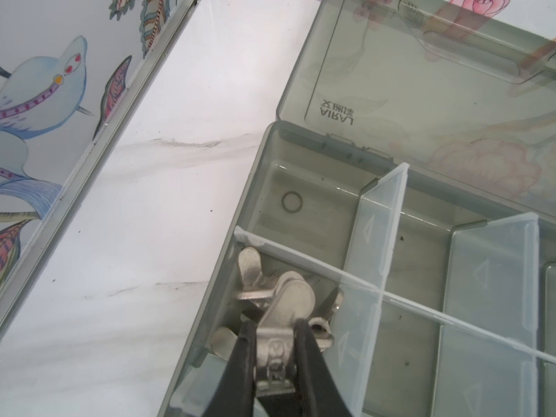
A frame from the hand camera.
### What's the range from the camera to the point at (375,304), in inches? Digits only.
4.2

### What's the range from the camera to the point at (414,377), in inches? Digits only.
6.0

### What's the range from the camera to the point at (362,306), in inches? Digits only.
4.6

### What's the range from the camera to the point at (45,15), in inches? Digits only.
6.1

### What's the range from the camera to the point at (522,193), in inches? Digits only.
7.4

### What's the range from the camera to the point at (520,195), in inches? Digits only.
7.3

